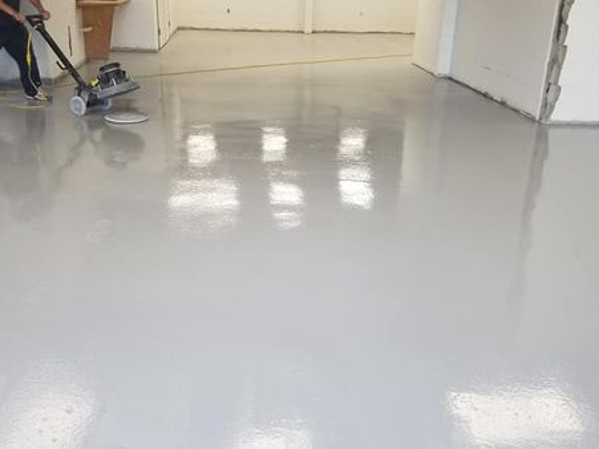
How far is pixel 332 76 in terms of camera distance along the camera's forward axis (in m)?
7.79

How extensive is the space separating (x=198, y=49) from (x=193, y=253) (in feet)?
24.5

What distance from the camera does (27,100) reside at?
5.72m

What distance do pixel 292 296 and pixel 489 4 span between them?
5.31 m

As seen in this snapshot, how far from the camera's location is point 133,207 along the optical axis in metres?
3.36

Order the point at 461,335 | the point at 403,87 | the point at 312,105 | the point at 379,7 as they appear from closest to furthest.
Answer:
the point at 461,335
the point at 312,105
the point at 403,87
the point at 379,7

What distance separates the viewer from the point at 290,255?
290cm

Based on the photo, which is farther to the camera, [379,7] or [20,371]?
[379,7]

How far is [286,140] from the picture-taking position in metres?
4.83

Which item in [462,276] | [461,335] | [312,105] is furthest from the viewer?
[312,105]

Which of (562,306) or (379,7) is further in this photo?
(379,7)

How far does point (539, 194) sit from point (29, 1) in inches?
174

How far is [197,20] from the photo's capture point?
12.5 metres

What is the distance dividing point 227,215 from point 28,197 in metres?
1.12

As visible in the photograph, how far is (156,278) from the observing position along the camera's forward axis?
8.64ft

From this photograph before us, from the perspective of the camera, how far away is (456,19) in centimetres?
759

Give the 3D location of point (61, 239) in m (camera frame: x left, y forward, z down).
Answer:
(1.11, 2.96, 0.07)

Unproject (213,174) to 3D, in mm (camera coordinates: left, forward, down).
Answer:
(537, 3950, -310)

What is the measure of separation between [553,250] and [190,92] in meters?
4.39

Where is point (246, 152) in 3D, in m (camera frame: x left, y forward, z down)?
(0.37, 4.47, -0.51)

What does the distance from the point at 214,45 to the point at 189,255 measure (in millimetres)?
8006

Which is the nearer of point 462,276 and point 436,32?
point 462,276

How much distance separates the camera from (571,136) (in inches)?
204
